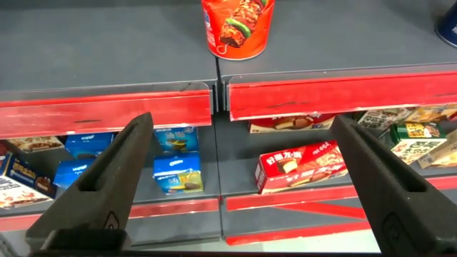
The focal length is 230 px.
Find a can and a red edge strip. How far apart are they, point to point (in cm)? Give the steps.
Can: pixel (237, 18), depth ≈ 20.5 cm
Red edge strip: pixel (173, 208), depth ≈ 56.9 cm
Difference across the image ≈ 32.5 cm
Depth difference = 56.9 - 20.5 = 36.4 cm
Straight-line distance = √(difference across the image² + depth difference²) = √(32.5² + 36.4²) = 48.8 cm
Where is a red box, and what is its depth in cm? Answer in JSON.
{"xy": [293, 168], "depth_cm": 49.6}
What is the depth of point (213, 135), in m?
0.649
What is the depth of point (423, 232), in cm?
6.7
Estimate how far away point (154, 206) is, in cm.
55.5
